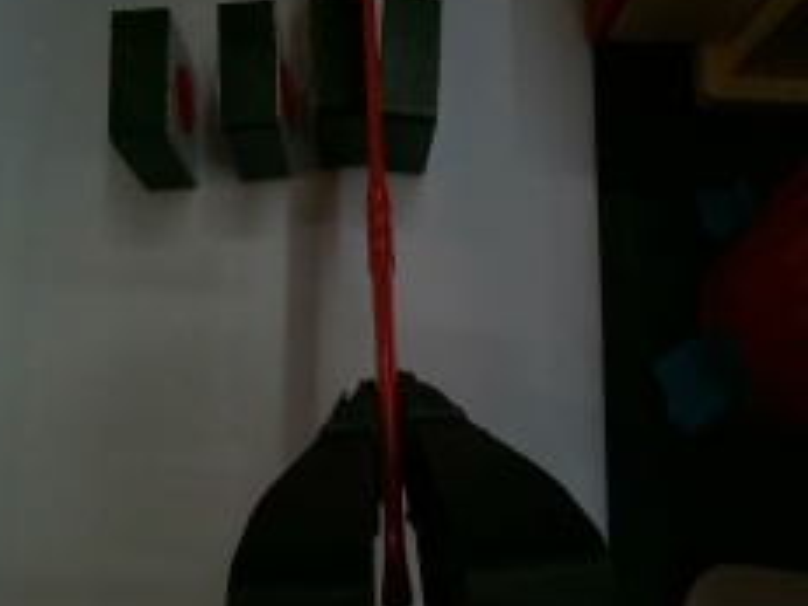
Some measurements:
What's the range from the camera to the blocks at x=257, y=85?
16cm.
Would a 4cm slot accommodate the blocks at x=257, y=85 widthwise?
Yep.
